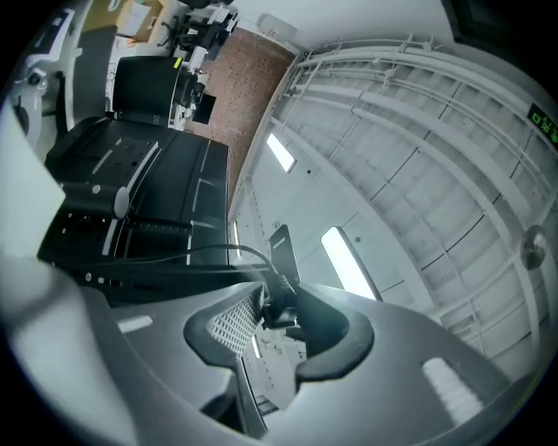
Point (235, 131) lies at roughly 2.82 meters from the camera.
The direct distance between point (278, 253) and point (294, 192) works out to 1.80 meters.
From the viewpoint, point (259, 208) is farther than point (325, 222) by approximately 1.69 meters.
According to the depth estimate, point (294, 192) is 2.04 meters from the camera.
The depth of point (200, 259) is 0.27 meters.
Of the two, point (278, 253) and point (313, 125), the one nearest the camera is point (278, 253).
